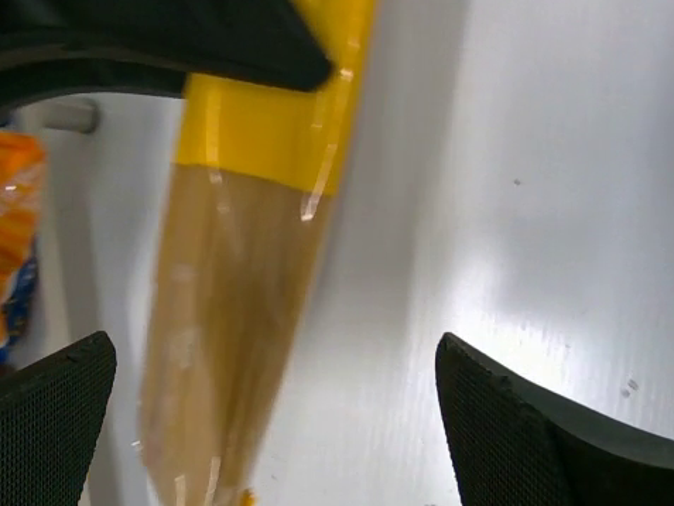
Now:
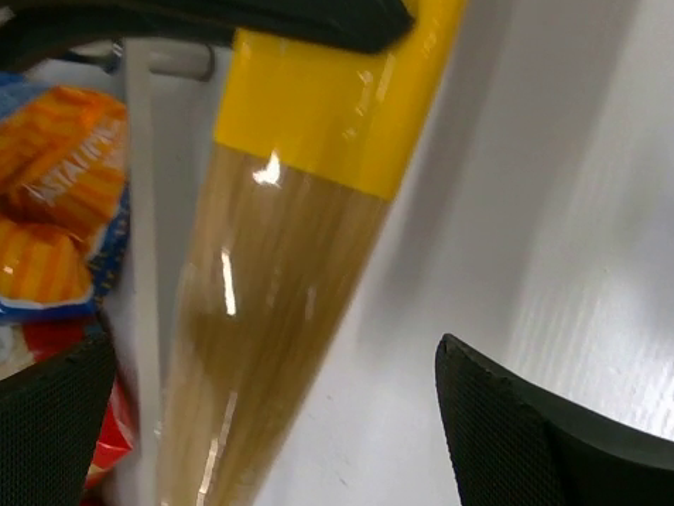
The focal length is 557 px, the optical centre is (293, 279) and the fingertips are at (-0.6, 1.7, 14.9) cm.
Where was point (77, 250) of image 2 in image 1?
out of view
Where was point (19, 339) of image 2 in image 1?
out of view
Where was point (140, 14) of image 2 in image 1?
[107, 69]
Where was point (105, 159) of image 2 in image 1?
[23, 201]
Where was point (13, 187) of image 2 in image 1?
out of view
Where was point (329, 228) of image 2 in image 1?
[295, 227]
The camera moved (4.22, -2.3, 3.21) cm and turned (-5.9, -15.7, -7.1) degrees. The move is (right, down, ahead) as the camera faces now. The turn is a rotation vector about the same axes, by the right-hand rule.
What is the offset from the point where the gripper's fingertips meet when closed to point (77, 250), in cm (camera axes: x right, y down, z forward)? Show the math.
In image 1: out of view, so can't triangulate
Depth ≈ 28.6 cm
Right of the camera = (x − centre x) × depth / focal length = (77 − 293) × 28.6 / 557 = -11.1 cm
Down from the camera = (y − centre y) × depth / focal length = (250 − 279) × 28.6 / 557 = -1.5 cm
From the fingertips = (right, down, depth) − fingertips = (-11.1, -1.5, 28.6) − (-0.6, 1.7, 14.9) = (-10.5, -3.2, 13.7) cm
Between the fingers? no
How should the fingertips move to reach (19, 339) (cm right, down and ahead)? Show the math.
In image 1: out of view, so can't triangulate
Depth ≈ 35.0 cm
Right of the camera ≈ -17.4 cm
Down from the camera ≈ 3.8 cm
From the fingertips = (right, down, depth) − fingertips = (-17.4, 3.8, 35.0) − (-0.6, 1.7, 14.9) = (-16.8, 2.1, 20.1) cm
Between the fingers? no
